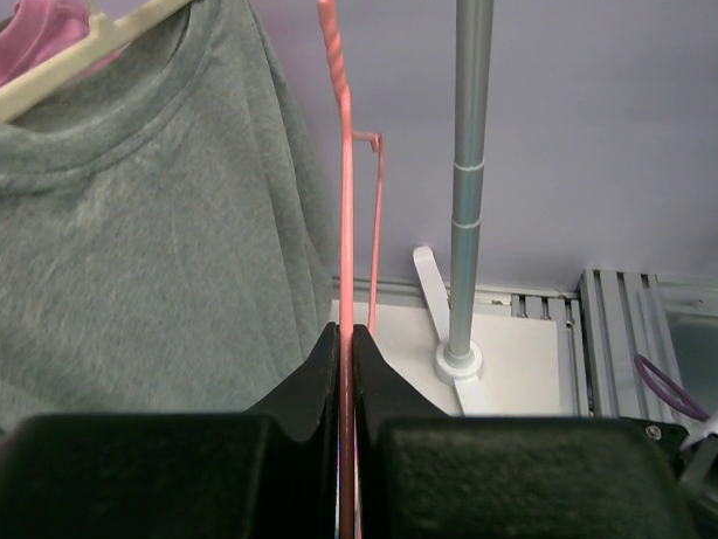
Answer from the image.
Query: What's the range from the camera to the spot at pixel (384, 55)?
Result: about 46.8 centimeters
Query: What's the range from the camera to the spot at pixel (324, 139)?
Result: about 55.5 centimeters
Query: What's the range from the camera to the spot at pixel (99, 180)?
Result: about 23.3 centimeters
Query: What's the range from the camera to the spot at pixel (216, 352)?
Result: about 33.1 centimeters
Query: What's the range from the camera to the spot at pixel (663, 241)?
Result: about 57.0 centimeters
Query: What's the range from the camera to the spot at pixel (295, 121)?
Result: about 46.9 centimeters
